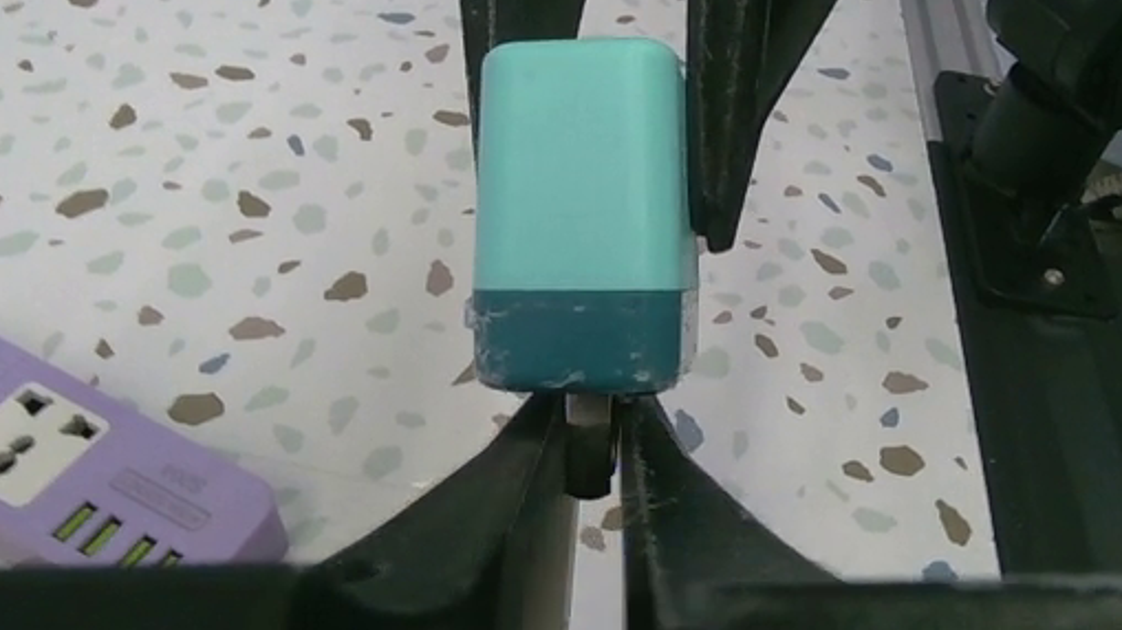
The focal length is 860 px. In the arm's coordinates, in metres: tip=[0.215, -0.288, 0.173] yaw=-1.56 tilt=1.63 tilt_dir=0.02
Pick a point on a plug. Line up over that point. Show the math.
Plug: pixel (580, 214)
Going straight down, the gripper lands at: (597, 395)
Error right in the picture ≈ -0.006 m
Error up in the picture ≈ -0.009 m (as if seen from straight overhead; perspective puts the point's pixel above the landing spot)
Picture right, in the arm's axes = (cos(yaw), sin(yaw)) = (cos(-1.56), sin(-1.56)) = (0.011, -1.000)
Picture up, in the arm's axes = (-sin(yaw), cos(yaw)) = (1.000, 0.011)
Move = error right × picture right + error up × picture up = -0.006 × (0.011, -1.000) + (-0.009) × (1.000, 0.011) = (-0.009, 0.006) m
New position = tip + move = (0.215, -0.288) + (-0.009, 0.006) = (0.206, -0.282) m
Length of the move = √((-0.009)² + 0.006²) = 0.011 m
Lined up to begin with (within 0.02 m)? 0.011 < 0.02, so yes
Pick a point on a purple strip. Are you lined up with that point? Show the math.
Purple strip: pixel (78, 457)
Going straight down, the gripper lands at: (597, 395)
Error right in the picture ≈ -0.152 m
Error up in the picture ≈ 0.057 m (as if seen from straight overhead; perspective puts the point's pixel below the landing spot)
Picture right, in the arm's axes = (cos(yaw), sin(yaw)) = (cos(-1.56), sin(-1.56)) = (0.011, -1.000)
Picture up, in the arm's axes = (-sin(yaw), cos(yaw)) = (1.000, 0.011)
Move = error right × picture right + error up × picture up = -0.152 × (0.011, -1.000) + 0.057 × (1.000, 0.011) = (0.055, 0.153) m
New position = tip + move = (0.215, -0.288) + (0.055, 0.153) = (0.270, -0.135) m
Length of the move = √(0.055² + 0.153²) = 0.163 m
Lined up (within 0.02 m)? 0.163 ≥ 0.02, so no
